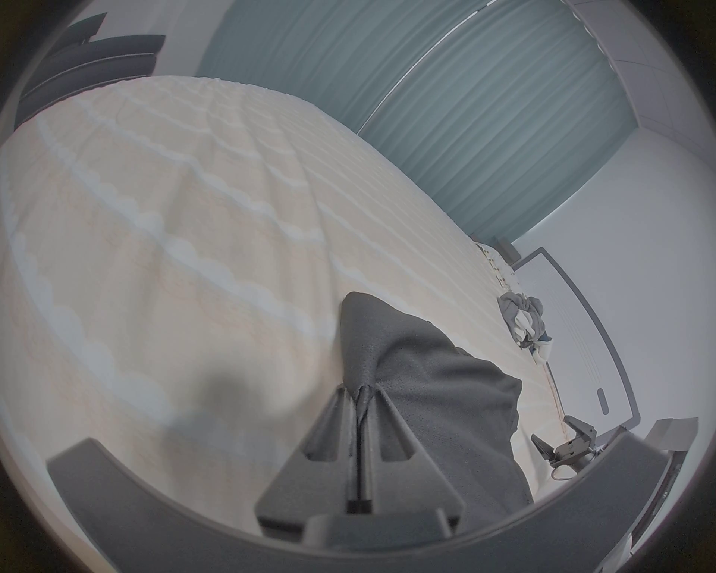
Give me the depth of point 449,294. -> 32.1 cm
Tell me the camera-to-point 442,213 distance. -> 106.6 cm
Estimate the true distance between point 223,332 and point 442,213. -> 123.0 cm
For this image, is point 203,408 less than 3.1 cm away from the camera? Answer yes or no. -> no
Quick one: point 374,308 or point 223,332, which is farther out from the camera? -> point 374,308
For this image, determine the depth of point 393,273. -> 23.5 cm
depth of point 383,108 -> 106.5 cm
